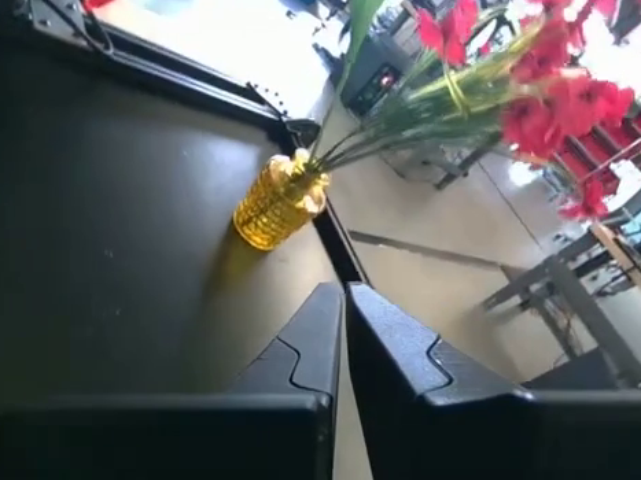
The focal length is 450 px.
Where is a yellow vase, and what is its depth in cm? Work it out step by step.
Position in the image: (286, 199)
Edge pixels: (239, 232), (310, 173)
Apparent span = √((310 - 239)² + (232 - 173)²) = 92 px
True span ≈ 9.6 cm
Distance = focal length × true span / apparent span = 450 × 9.6 / 92 = 47.0 cm
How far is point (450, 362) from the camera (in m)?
0.067
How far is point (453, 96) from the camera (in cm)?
27.5
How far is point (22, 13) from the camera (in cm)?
41.7
